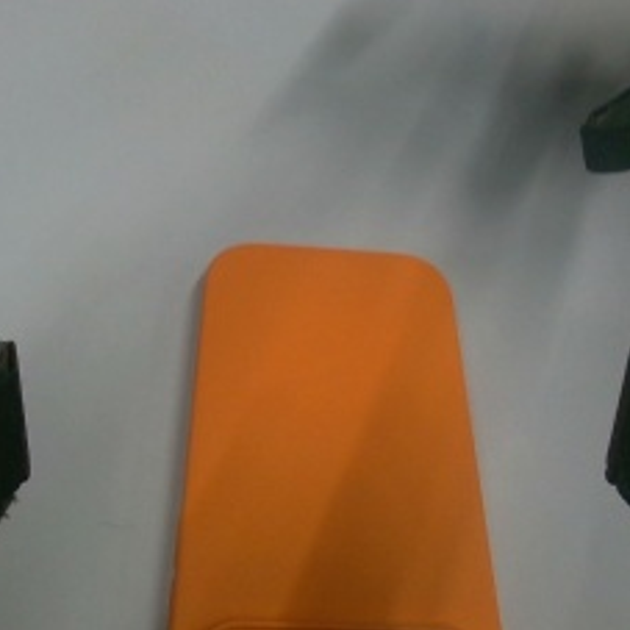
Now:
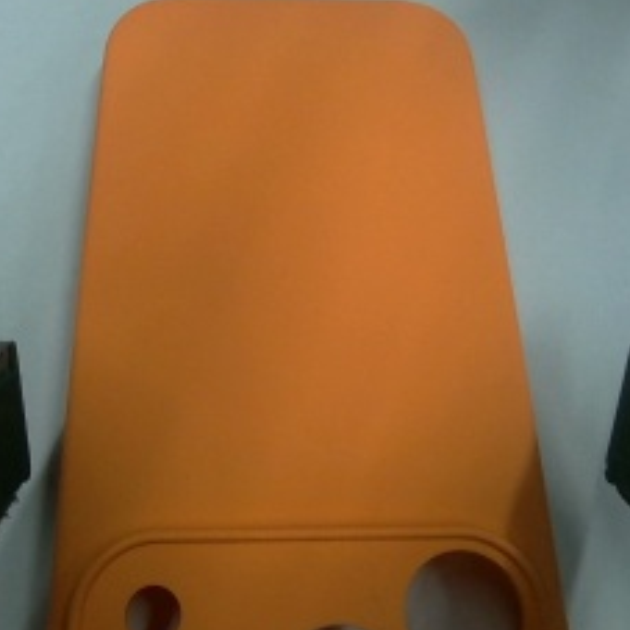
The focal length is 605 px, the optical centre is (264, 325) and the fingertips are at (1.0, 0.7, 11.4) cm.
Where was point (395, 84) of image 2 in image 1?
[399, 308]
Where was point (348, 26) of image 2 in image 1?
[368, 265]
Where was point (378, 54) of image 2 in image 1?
[388, 286]
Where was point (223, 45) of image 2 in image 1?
[285, 272]
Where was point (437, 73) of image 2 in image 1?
[427, 303]
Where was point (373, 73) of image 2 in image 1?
[384, 300]
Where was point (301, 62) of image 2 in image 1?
[336, 288]
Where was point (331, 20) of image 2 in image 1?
[357, 260]
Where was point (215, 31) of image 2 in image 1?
[280, 262]
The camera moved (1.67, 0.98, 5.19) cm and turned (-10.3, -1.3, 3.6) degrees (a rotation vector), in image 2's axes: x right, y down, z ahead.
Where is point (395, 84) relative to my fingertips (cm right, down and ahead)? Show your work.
Same point in image 1: (399, 308)
Lens distortion: small
Corrected for the turn = (399, 308) rotated by (10.3, 1.3, -3.6) degrees = (412, 188)
Parallax in y = 188 - 84 = 104 px
Pixels from centre = 188 - 325 = -137 px
Depth = (focal length * move down - pixels from centre * move ahead) / parallax = (605 * 0.98 - (-137) * 5.19) / 104 = (592.9 - (-711.03)) / 104 = 1303.93 / 104 = 12.5 cm
Right of the camera = (x - centre x) * depth / focal length = (395 - 264) * 12.5 / 605 = 2.7 cm
Down from the camera = (y - centre y) * depth / focal length = (84 - 325) * 12.5 / 605 = -5.0 cm
From the fingertips = (right, down, depth) - fingertips = (2.7, -5.0, 12.5) - (1.0, 0.7, 11.4) = (1.7, -5.7, 1.1) cm
Between the fingers? no
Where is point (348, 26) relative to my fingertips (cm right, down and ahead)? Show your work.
Same point in image 1: (368, 265)
Lens distortion: small
Corrected for the turn = (368, 265) rotated by (10.3, 1.3, -3.6) degrees = (379, 144)
Parallax in y = 144 - 26 = 118 px
Pixels from centre = 144 - 325 = -181 px
Depth = (focal length * move down - pixels from centre * move ahead) / parallax = (605 * 0.98 - (-181) * 5.19) / 118 = (592.9 - (-939.39)) / 118 = 1532.29 / 118 = 13.0 cm
Right of the camera = (x - centre x) * depth / focal length = (348 - 264) * 13.0 / 605 = 1.8 cm
Down from the camera = (y - centre y) * depth / focal length = (26 - 325) * 13.0 / 605 = -6.4 cm
From the fingertips = (right, down, depth) - fingertips = (1.8, -6.4, 13.0) - (1.0, 0.7, 11.4) = (0.8, -7.1, 1.6) cm
Between the fingers? no
